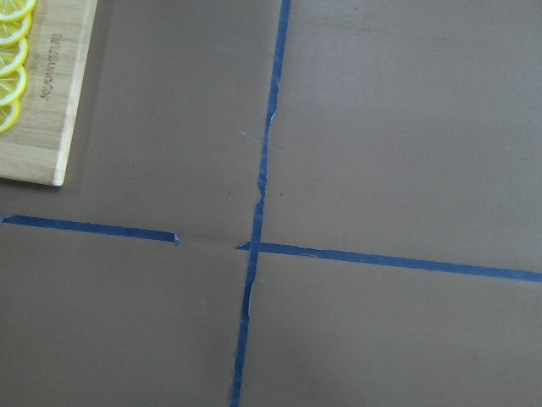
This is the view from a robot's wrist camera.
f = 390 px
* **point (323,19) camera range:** 16.7 inches
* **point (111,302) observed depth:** 16.1 inches
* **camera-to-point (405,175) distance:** 16.4 inches
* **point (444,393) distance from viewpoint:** 16.0 inches
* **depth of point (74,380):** 15.9 inches
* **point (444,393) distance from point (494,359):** 2.5 inches
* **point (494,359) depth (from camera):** 16.1 inches
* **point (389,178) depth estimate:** 16.4 inches
